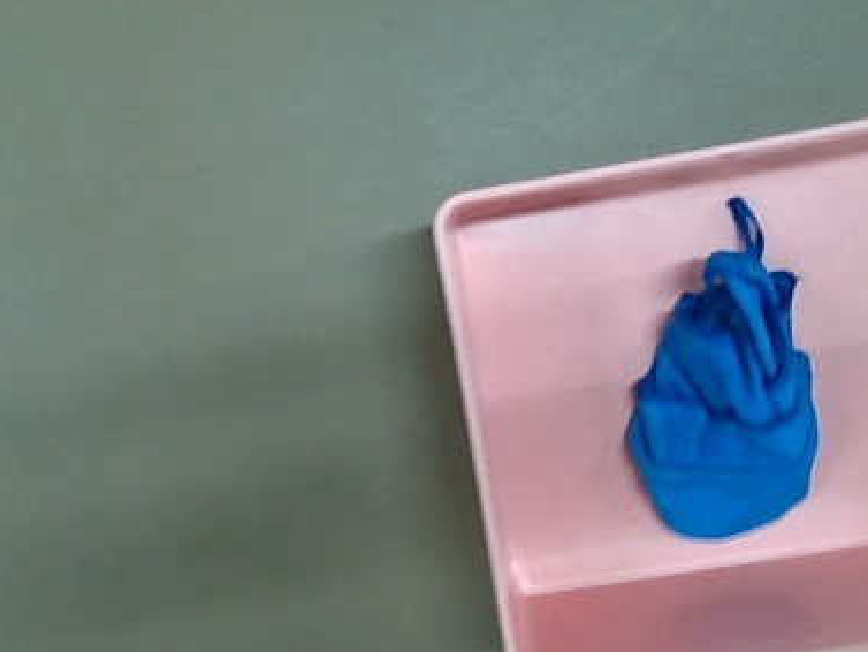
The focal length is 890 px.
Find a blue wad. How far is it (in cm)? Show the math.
Position in the image: (728, 413)
Edge pixels: (641, 378), (810, 359)
Apparent span = sqrt((810 - 641)^2 + (378 - 359)^2) = 170 px
True span ≈ 8.6 cm
Depth = focal length * true span / apparent span = 890 * 8.6 / 170 = 45.0 cm
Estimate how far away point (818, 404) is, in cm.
48.1
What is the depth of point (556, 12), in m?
0.447
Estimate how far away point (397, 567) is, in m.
0.516
